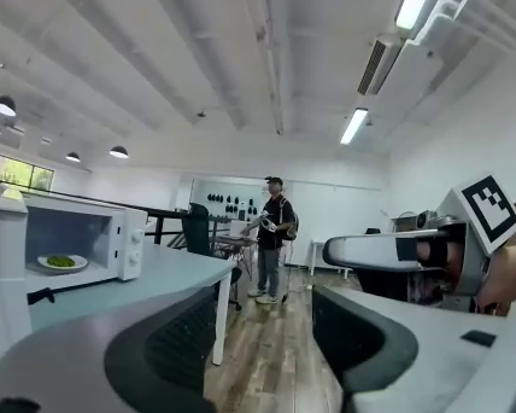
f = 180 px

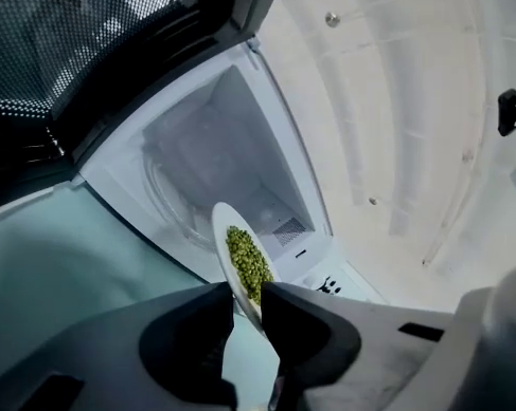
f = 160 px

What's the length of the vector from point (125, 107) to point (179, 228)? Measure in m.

~0.17 meters

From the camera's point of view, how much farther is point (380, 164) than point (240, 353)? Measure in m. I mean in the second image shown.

~2.78 meters

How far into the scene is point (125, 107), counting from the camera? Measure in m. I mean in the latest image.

~0.10 meters

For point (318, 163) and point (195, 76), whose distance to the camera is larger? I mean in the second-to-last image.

Point (318, 163)

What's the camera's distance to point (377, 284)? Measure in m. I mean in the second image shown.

~3.39 meters

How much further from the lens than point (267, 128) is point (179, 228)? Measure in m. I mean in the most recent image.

~0.04 meters

